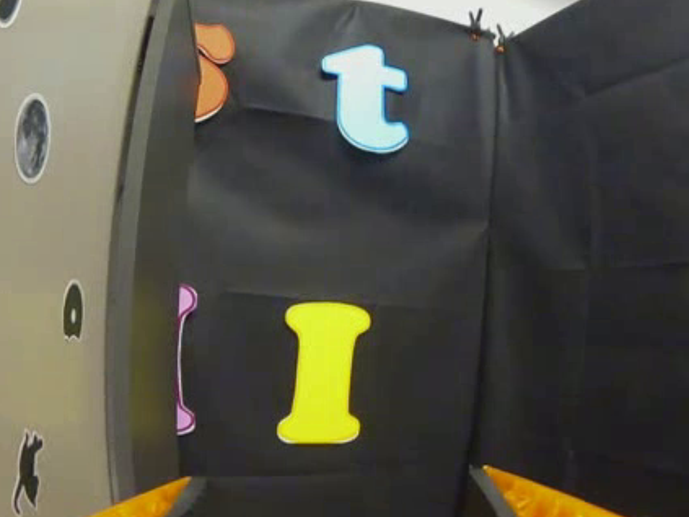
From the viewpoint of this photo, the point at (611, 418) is 78.1 cm away.
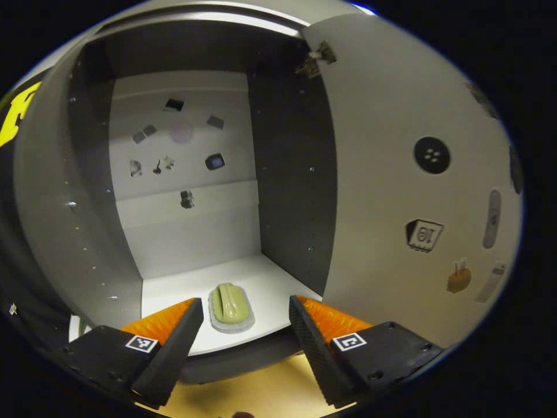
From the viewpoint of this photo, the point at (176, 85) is 31.2 cm away.
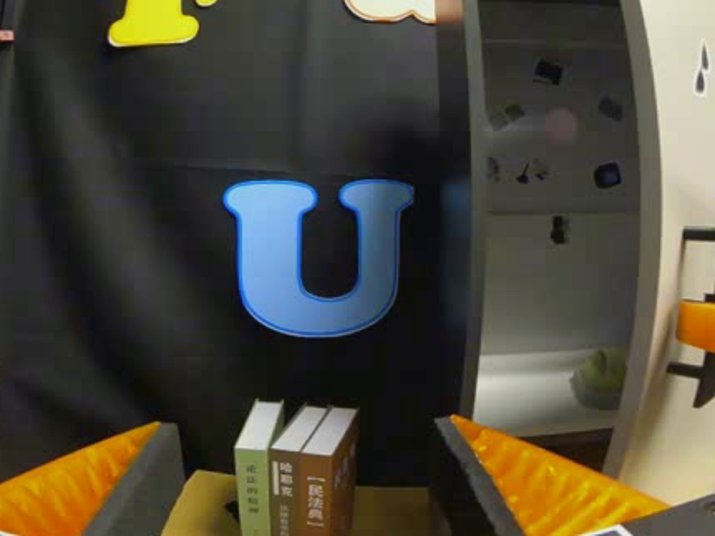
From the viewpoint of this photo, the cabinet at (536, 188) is 78.2 cm away.
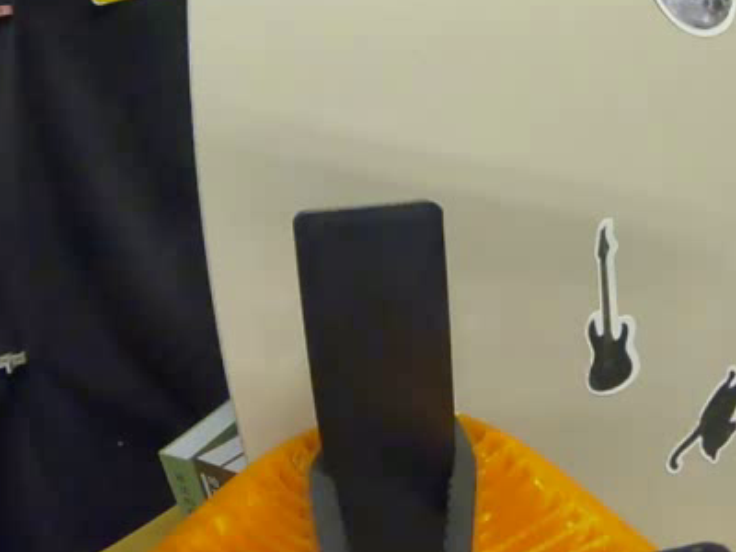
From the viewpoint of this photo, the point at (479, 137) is 16.1 cm away.
